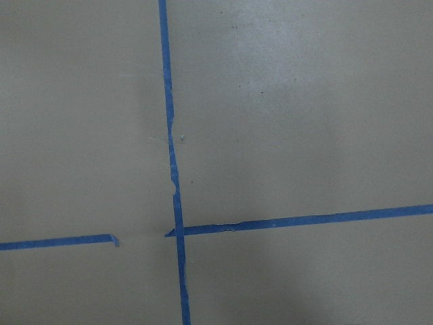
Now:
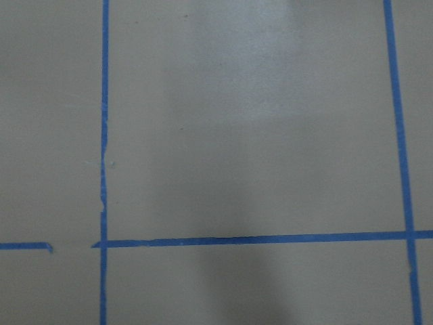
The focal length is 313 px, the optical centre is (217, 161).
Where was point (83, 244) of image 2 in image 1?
[155, 233]
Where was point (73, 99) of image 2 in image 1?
[129, 67]
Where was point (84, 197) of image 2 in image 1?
[151, 179]
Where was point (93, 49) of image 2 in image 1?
[148, 8]
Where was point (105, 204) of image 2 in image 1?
[177, 185]
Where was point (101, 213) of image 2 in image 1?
[174, 196]
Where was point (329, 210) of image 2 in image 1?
out of view
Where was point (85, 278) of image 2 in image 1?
[160, 272]
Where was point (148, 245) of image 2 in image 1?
[233, 229]
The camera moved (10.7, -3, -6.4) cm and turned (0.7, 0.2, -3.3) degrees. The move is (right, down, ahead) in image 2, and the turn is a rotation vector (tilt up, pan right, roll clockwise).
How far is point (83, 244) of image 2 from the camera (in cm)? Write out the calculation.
In image 1: (155, 233)
Lens distortion: small
Corrected for the turn = (155, 233) rotated by (-0.7, -0.2, 3.3) degrees = (150, 233)
Parallax in x = 150 - 83 = 67 px
Pixels from centre = 150 - 217 = -67 px
Depth = (focal length * move right - pixels from centre * move ahead) / parallax = (313 * 10.7 - (-67) * (-6.4)) / 67 = (3349.1 - 428.8) / 67 = 2920.3 / 67 = 43.6 cm
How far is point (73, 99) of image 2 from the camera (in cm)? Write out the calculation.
In image 1: (129, 67)
Lens distortion: small
Corrected for the turn = (129, 67) rotated by (-0.7, -0.2, 3.3) degrees = (134, 66)
Parallax in x = 134 - 73 = 61 px
Pixels from centre = 134 - 217 = -83 px
Depth = (focal length * move right - pixels from centre * move ahead) / parallax = (313 * 10.7 - (-83) * (-6.4)) / 61 = (3349.1 - 531.2) / 61 = 2817.9 / 61 = 46.2 cm
